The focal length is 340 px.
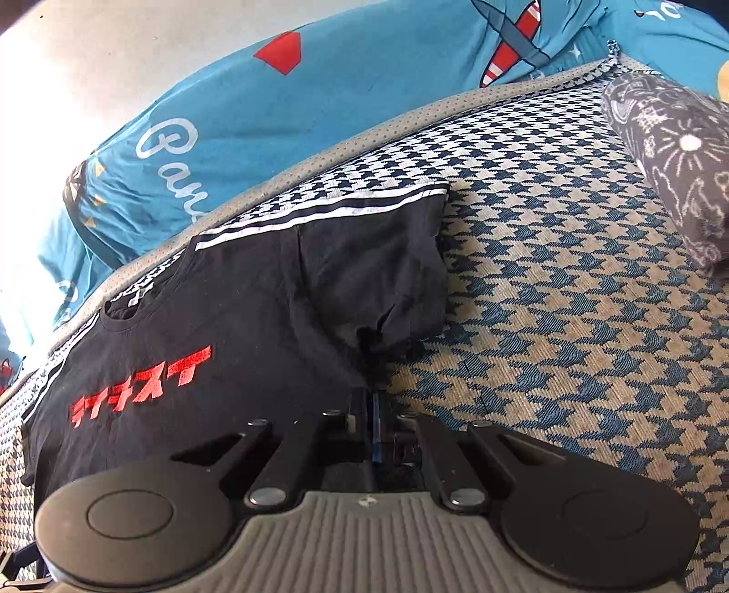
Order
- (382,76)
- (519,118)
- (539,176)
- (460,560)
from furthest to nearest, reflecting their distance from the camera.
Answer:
(382,76)
(519,118)
(539,176)
(460,560)

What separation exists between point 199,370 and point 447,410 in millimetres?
174

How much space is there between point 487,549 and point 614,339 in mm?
151

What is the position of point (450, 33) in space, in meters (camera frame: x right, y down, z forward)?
(0.106, -0.355, 0.307)

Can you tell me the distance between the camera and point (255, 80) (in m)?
0.308

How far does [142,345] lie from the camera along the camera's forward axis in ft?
0.869

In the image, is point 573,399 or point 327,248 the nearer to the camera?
point 573,399

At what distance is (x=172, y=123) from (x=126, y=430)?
33.8 cm

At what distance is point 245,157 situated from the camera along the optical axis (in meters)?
0.351

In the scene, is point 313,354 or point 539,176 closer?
point 313,354

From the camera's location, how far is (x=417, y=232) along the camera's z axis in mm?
224

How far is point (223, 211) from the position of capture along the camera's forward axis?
0.350 m

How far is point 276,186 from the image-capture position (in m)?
0.345

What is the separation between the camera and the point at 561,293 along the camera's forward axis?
0.172m

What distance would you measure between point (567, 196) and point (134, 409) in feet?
1.240

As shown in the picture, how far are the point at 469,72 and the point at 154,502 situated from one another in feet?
1.572

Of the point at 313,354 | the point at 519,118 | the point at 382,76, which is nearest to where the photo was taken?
the point at 313,354

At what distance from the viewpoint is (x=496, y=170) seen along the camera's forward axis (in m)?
0.251

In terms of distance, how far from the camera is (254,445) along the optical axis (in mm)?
75

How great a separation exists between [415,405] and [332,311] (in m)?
0.080

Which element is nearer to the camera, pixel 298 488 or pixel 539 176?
pixel 298 488

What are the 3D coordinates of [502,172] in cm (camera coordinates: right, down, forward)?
(11.2, -11.9, 24.7)

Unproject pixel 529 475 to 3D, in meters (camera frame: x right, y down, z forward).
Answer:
(0.034, 0.033, 0.059)
